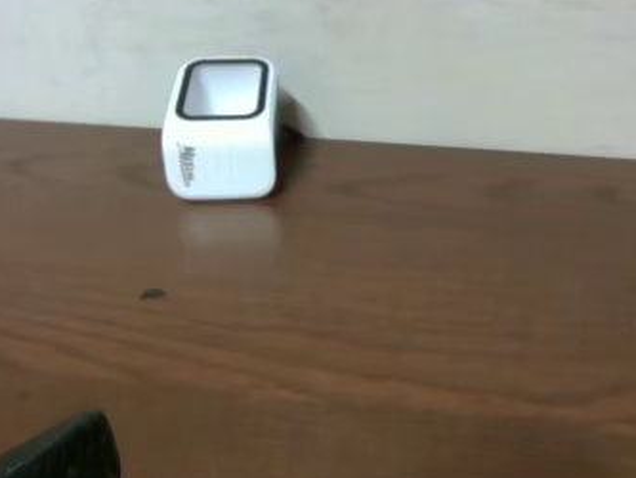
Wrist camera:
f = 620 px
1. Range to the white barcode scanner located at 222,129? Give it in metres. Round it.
0.49 m
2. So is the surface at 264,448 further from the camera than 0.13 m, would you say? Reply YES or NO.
YES
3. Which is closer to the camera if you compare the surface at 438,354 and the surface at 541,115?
the surface at 438,354
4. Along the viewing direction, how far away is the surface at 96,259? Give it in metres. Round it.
0.46 m
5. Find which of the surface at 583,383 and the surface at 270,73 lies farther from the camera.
the surface at 270,73
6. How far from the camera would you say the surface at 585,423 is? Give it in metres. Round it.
0.29 m
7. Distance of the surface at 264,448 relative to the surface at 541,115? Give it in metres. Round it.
0.41 m
